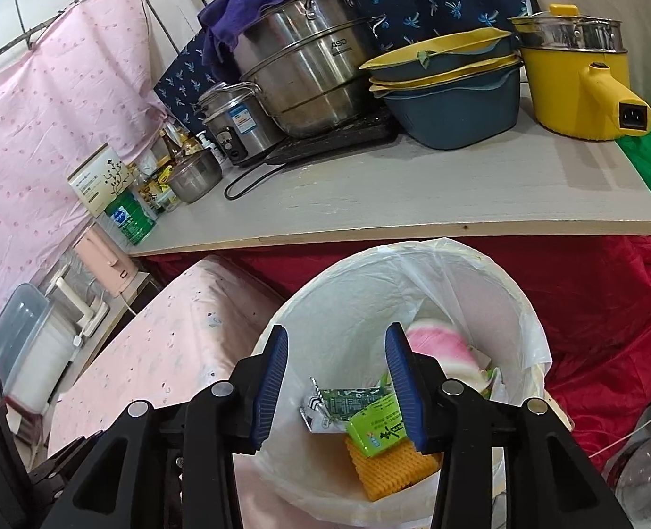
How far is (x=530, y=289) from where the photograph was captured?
1.231ft

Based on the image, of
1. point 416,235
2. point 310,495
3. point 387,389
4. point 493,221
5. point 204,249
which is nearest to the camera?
point 310,495

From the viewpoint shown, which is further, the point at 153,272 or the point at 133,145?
the point at 133,145

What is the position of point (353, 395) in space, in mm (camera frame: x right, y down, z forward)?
(30, 149, 308)

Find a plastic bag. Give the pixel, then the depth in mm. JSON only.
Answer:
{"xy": [499, 284], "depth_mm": 197}

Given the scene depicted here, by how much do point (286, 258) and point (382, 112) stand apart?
0.35m

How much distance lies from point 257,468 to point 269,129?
74.5cm

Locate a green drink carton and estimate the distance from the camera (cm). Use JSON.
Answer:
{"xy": [377, 425], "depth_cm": 23.5}

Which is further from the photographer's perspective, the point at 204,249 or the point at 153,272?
the point at 153,272

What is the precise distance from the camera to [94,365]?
0.48 m

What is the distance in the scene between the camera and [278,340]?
0.361 ft

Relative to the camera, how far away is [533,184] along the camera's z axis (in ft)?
0.75

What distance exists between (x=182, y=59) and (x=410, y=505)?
1.32 meters

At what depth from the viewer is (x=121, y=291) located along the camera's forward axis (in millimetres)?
810

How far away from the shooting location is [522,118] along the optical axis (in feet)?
1.09

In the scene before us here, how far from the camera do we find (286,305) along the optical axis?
0.29 metres

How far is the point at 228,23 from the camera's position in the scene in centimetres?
32.2

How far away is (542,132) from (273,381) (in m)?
0.42

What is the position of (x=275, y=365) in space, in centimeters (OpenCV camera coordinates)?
(-1.8, 3.6, 10.0)

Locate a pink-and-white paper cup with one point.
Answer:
(438, 355)
